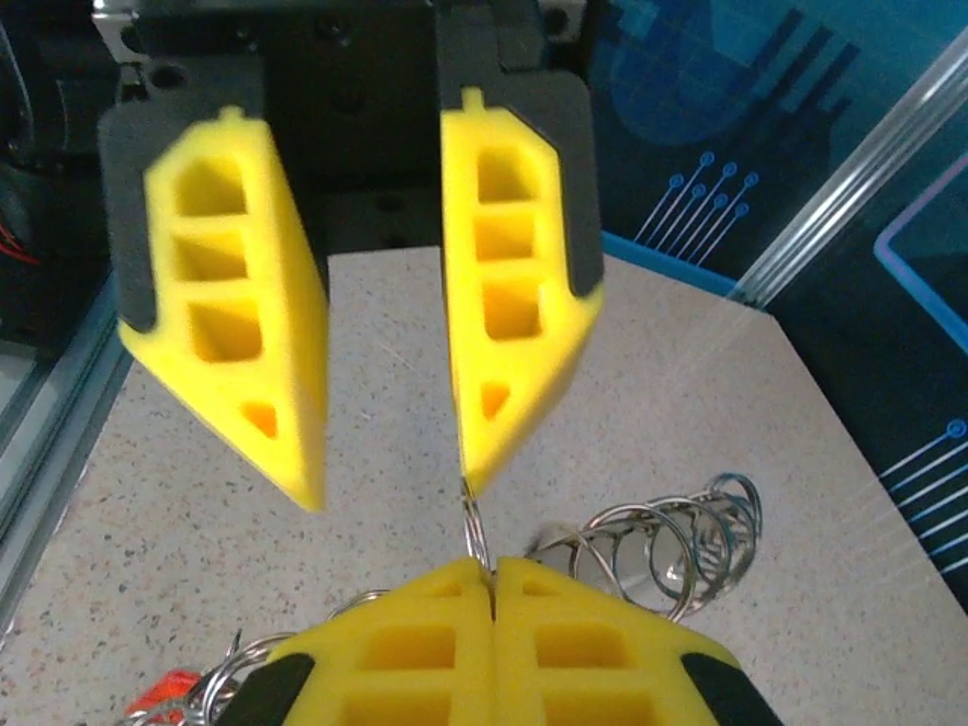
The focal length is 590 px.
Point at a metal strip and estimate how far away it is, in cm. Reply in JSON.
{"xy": [940, 91], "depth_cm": 66.2}
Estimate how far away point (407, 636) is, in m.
0.072
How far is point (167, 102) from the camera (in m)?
0.098
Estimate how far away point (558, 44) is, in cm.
12.3
